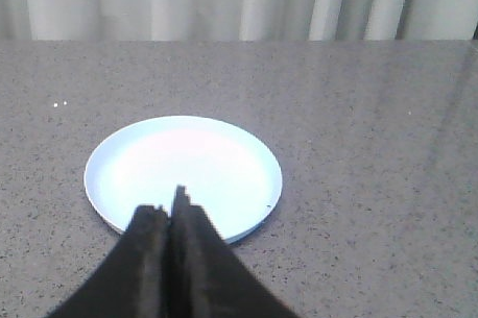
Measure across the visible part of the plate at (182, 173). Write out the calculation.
True size ≈ 18.4 cm
Edge pixels: (86, 167), (281, 186)
Size in the image = √((281 − 86)² + (186 − 167)²) = 196 px
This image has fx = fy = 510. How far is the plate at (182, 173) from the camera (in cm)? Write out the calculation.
Distance = focal length × true size ÷ size in the image = 510 × 18.4 ÷ 196 = 47.9 cm
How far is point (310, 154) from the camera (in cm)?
53.7
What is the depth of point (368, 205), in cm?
47.1
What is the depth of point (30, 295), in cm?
39.4
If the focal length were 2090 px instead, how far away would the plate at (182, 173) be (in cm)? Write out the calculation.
Distance = focal length × true size ÷ size in the image = 2090 × 18.4 ÷ 196 = 196.2 cm
